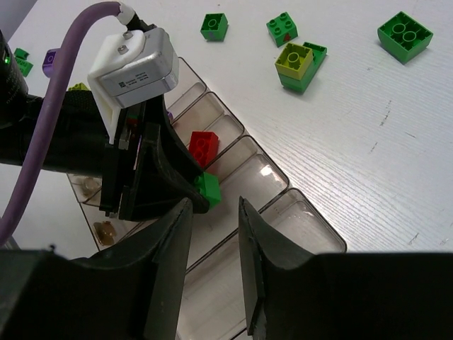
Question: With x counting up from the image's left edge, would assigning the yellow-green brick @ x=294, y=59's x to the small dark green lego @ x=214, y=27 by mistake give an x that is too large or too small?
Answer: too large

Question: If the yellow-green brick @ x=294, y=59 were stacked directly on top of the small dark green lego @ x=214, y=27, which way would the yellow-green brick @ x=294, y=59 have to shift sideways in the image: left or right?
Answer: left

